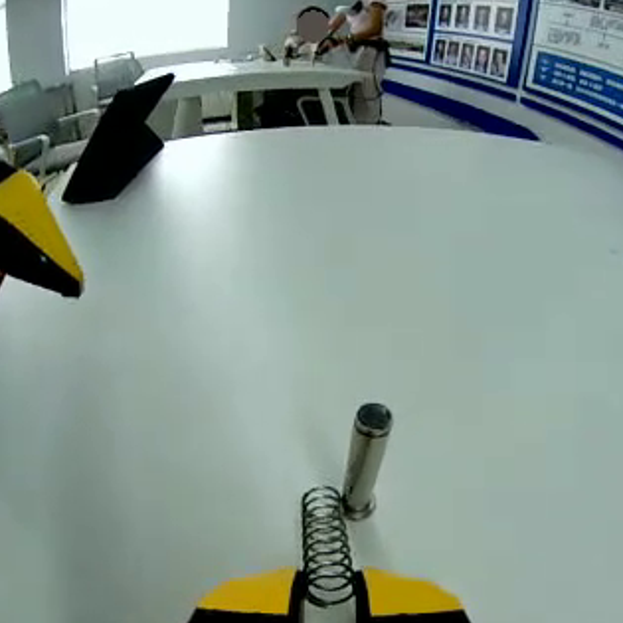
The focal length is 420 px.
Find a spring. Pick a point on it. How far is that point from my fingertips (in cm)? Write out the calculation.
Where the fingertips would meet: at (344, 564), depth ≈ 12.5 cm
Spring: at (327, 546), depth ≈ 15.0 cm
Ahead = object depth - fingertip depth = 15.0 - 12.5 = 2.5 cm
Right of the fingertips ≈ -0.6 cm
Down from the fingertips ≈ 0.5 cm
Distance = √(ahead² + right² + down²) = √(2.5² + (-0.6)² + 0.5²) = 2.6 cm
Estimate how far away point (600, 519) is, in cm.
16.0
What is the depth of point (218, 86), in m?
1.506
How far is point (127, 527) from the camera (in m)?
0.148
